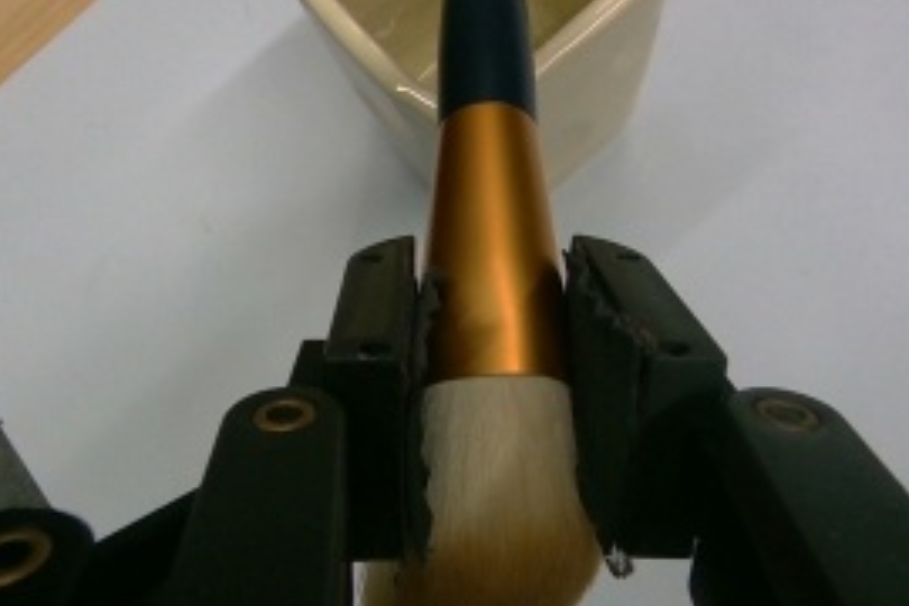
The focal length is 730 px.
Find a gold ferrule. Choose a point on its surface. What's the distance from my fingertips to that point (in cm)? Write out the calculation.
Where the fingertips would meet: pixel (486, 325), depth ≈ 11.4 cm
Gold ferrule: pixel (489, 257), depth ≈ 9.8 cm
Forward = object depth − fingertip depth = 9.8 − 11.4 = -1.6 cm
Right of the fingertips ≈ -0.1 cm
Down from the fingertips ≈ -1.0 cm
Distance = √(forward² + right² + down²) = √((-1.6)² + (-0.1)² + (-1.0)²) = 1.9 cm
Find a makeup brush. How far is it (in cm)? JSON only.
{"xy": [476, 597], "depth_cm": 8.1}
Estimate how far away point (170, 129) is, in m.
0.309
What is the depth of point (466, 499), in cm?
8.4
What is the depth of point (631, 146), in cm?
27.4
